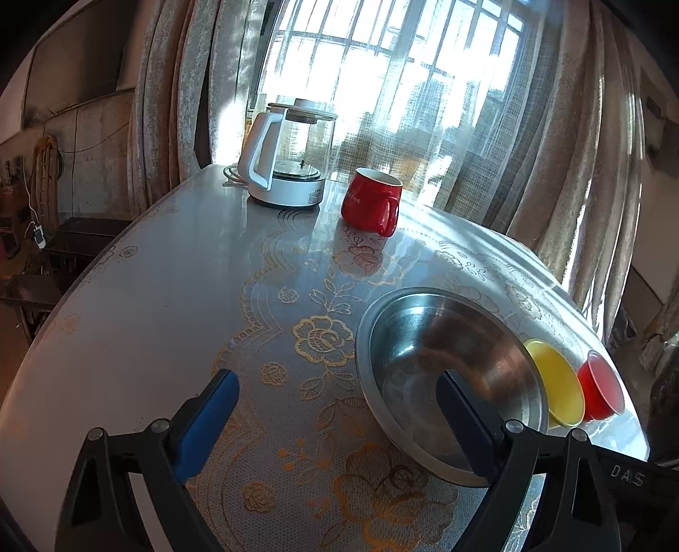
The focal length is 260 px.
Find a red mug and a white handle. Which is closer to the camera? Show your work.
Red mug: pixel (373, 203), depth ≈ 36.5 cm
White handle: pixel (250, 153), depth ≈ 29.7 cm
Depths: 29.7 < 36.5
Closer: white handle
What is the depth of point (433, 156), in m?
0.737
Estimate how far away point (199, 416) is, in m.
0.071
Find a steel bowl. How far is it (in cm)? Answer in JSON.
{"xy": [419, 386], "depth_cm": 20.9}
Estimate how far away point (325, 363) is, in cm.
20.7
